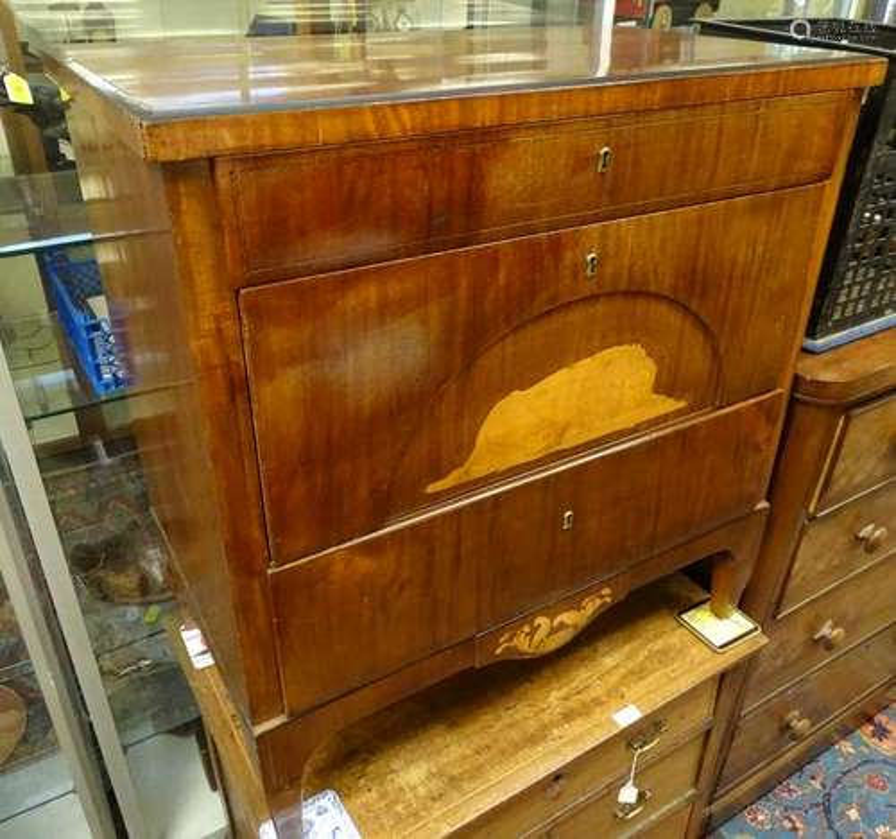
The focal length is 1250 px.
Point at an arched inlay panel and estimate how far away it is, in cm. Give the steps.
Location: (509, 359)
Endpoints: (257, 440), (805, 262)
Apparent span = √((805 - 257)² + (440 - 262)²) = 576 px
Actual span ≈ 72.1 cm
Depth = focal length × actual span / apparent span = 1250 × 72.1 / 576 = 156.5 cm
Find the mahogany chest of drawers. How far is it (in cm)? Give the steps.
Location: (452, 328)
Endpoints: (158, 501), (882, 70)
Apparent span = √((882 - 158)² + (501 - 70)²) = 843 px
Actual span ≈ 104.7 cm
Depth = focal length × actual span / apparent span = 1250 × 104.7 / 843 = 155.2 cm
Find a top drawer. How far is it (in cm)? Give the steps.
Location: (515, 180)
Endpoints: (235, 223), (837, 131)
Apparent span = √((837 - 235)² + (223 - 131)²) = 609 px
Actual span ≈ 70.0 cm
Depth = focal length × actual span / apparent span = 1250 × 70.0 / 609 = 143.7 cm
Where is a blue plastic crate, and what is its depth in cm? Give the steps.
Location: (83, 320)
Endpoints: (58, 251), (112, 391)
Apparent span = √((112 - 58)² + (391 - 251)²) = 150 px
Actual span ≈ 25.6 cm
Depth = focal length × actual span / apparent span = 1250 × 25.6 / 150 = 213.3 cm
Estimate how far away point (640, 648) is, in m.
2.202
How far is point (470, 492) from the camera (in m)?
1.647
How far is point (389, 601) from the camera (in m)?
1.644
